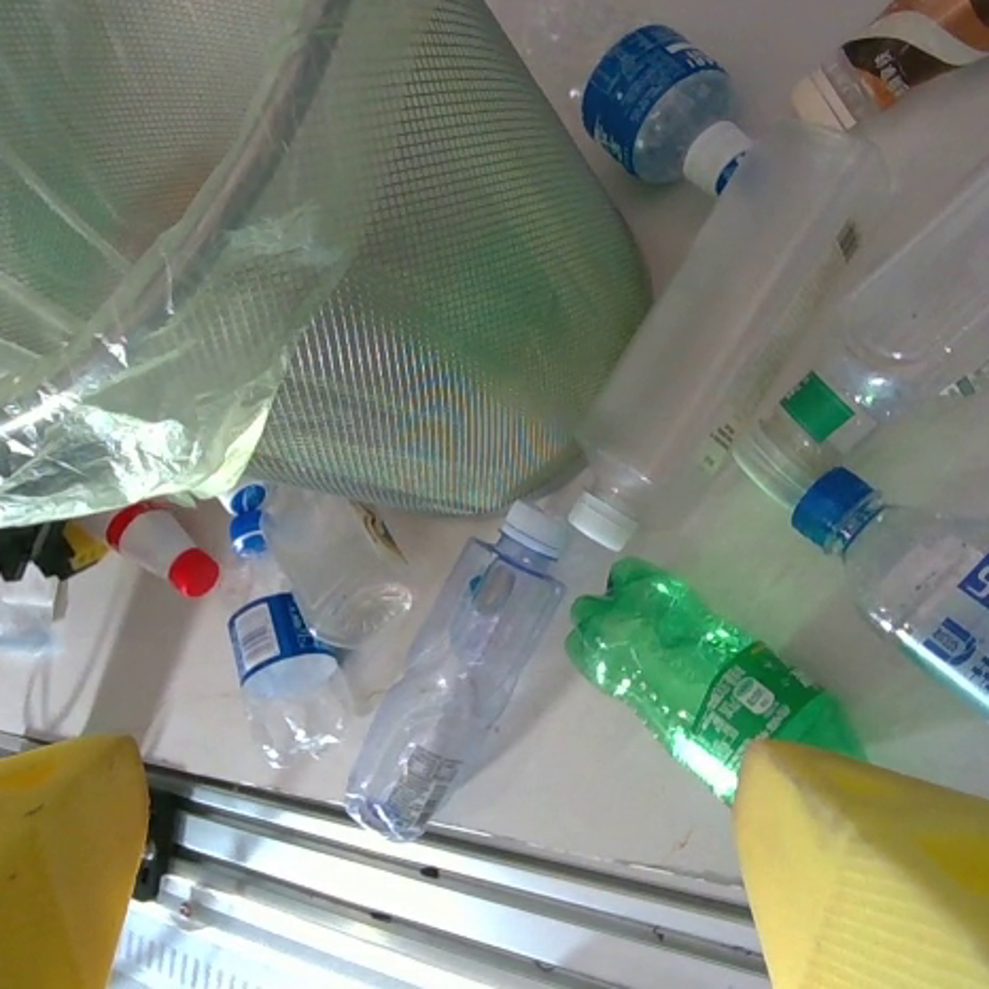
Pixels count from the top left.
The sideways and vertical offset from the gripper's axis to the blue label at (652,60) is 10.3 cm to the right and 7.3 cm up.
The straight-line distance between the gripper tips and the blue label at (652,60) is 40.2 cm.
